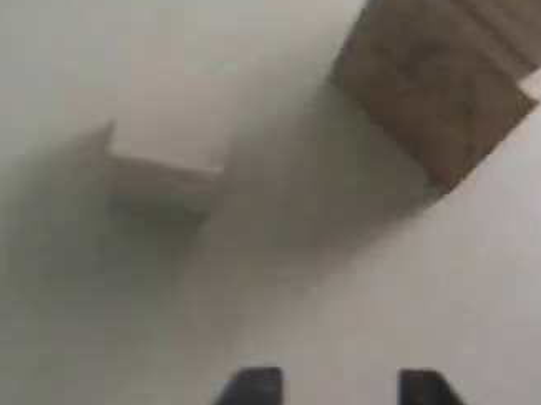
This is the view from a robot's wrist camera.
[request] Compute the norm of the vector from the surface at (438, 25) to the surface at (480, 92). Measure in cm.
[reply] 2.9cm.
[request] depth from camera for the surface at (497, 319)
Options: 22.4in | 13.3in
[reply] 13.3in
